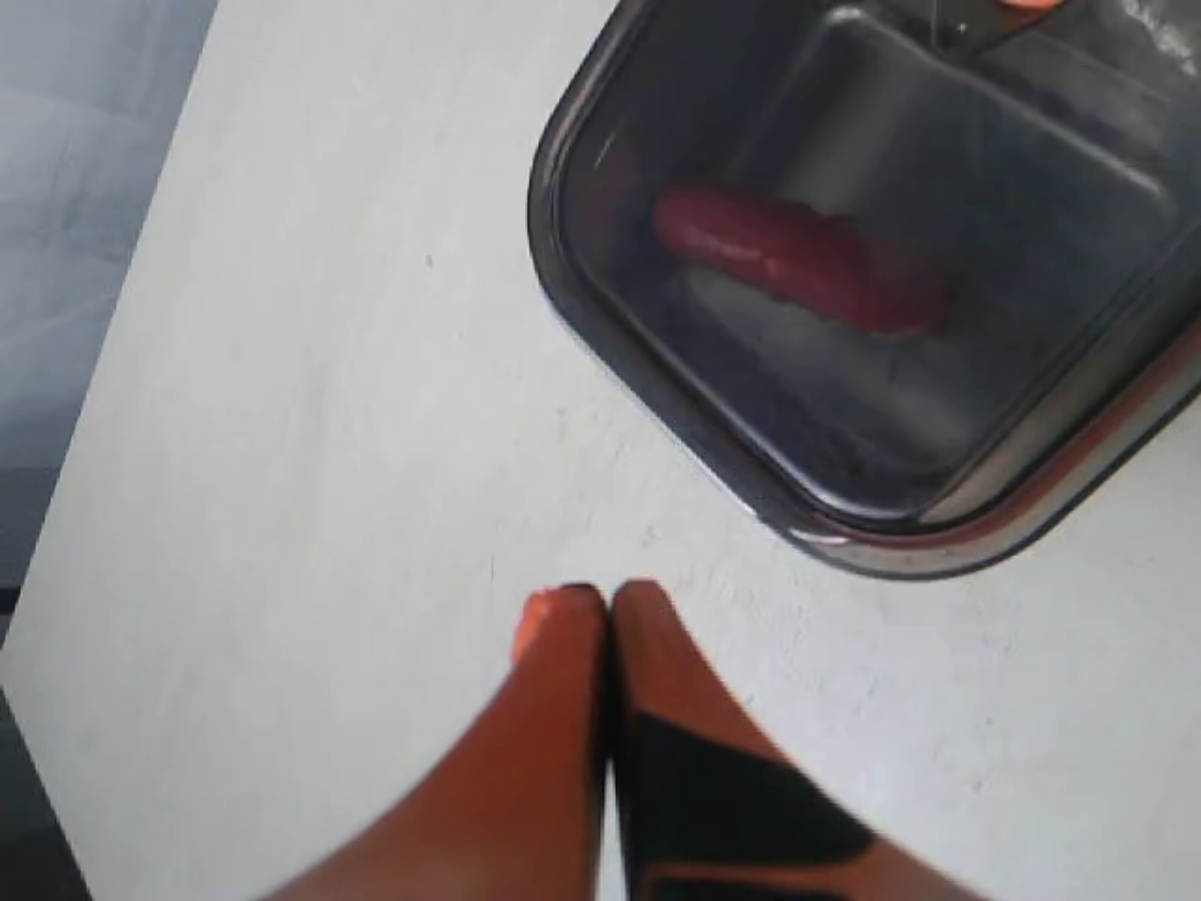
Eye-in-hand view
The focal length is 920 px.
Which side border of the image, right or left, has more space between it and the sausage located at (798, 254)?
left

The sausage located at (798, 254) should sit in the middle of the final image. Adding canvas is not allowed, only trimming: which side, left or right?
left

